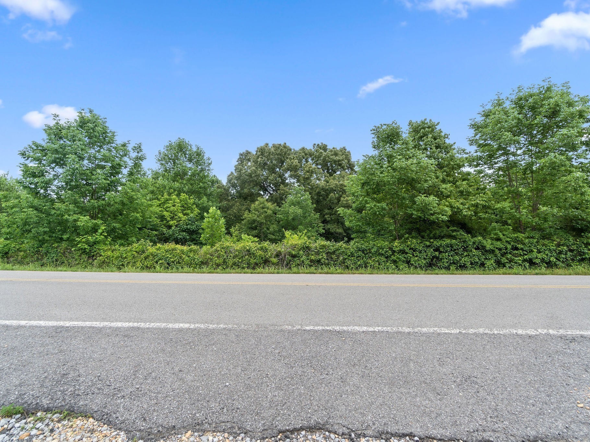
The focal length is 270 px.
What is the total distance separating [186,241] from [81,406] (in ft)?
88.6

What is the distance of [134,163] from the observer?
55.7 ft

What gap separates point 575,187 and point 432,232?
568 centimetres

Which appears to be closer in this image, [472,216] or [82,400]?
[82,400]

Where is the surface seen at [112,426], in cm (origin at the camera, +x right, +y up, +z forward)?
(-128, -145, 198)

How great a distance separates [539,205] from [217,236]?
21.1 m

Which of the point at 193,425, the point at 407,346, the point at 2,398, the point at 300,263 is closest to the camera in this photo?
the point at 193,425

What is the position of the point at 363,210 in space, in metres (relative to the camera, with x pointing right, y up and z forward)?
(3.11, 0.46, 12.13)

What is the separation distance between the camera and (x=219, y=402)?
2.19 metres

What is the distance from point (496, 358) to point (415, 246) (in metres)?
8.43

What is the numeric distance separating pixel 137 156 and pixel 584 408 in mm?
19899

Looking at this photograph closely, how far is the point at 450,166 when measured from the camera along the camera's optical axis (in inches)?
557

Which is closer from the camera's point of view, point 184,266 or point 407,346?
point 407,346

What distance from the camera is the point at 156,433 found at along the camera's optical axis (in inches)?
74.9

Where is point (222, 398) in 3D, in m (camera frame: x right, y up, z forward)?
(-0.57, -1.43, 2.24)

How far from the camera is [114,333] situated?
3692 millimetres

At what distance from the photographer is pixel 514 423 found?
1875 millimetres

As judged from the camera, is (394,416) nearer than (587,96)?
Yes

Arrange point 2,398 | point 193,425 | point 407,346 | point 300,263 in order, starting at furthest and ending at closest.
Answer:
point 300,263, point 407,346, point 2,398, point 193,425

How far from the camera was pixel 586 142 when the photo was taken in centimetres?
1177

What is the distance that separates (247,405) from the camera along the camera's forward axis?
2147 mm

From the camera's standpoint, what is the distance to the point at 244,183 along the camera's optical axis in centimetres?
3805

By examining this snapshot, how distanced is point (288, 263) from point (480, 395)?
9.06 meters
